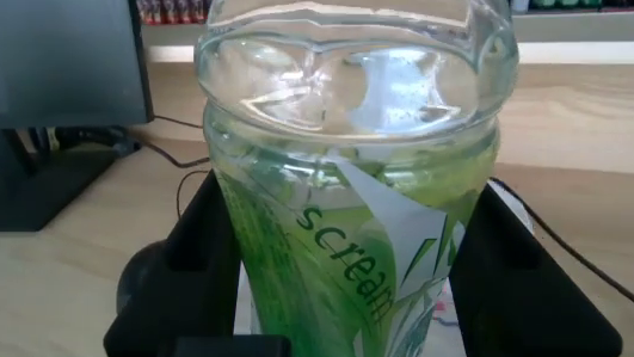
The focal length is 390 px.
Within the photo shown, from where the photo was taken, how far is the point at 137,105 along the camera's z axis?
42.5 cm

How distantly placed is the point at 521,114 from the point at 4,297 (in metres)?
0.575

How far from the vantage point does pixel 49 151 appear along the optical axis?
23.38 inches

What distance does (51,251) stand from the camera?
0.419m

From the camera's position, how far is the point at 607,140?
45.3 centimetres

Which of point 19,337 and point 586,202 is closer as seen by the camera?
point 19,337

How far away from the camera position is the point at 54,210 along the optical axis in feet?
1.534

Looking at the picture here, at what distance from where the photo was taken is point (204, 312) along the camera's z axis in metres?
0.073

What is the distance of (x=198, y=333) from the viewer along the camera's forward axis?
2.71 inches

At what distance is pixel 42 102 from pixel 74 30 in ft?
0.312

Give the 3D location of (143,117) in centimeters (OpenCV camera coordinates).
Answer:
(-19.2, -6.7, 42.9)

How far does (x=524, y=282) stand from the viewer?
0.256ft

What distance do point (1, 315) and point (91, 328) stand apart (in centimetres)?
9.4

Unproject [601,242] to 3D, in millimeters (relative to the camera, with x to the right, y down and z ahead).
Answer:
(262, 59, 368)

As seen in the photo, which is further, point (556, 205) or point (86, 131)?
point (86, 131)

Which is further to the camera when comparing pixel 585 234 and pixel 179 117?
pixel 179 117

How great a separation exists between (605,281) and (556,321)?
330 millimetres
